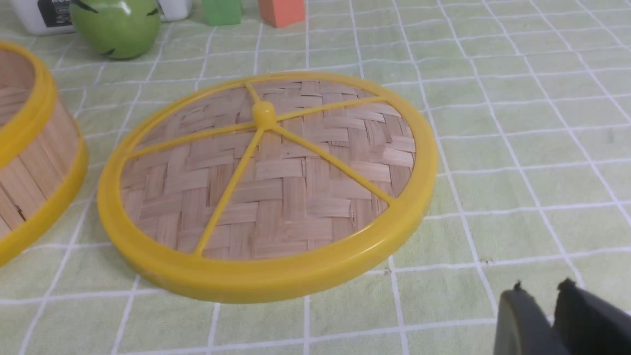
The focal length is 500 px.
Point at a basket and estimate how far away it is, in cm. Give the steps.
Location: (265, 190)
Edges: (102, 223), (436, 152)
Size in pixels = √((436 − 102)² + (223 − 152)²) = 341 px
Physical size ≈ 21.1 cm
Depth = focal length × physical size / size in pixels = 500 × 21.1 / 341 = 30.9 cm
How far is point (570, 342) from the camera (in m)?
0.103
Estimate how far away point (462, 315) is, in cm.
26.1
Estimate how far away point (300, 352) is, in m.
0.252
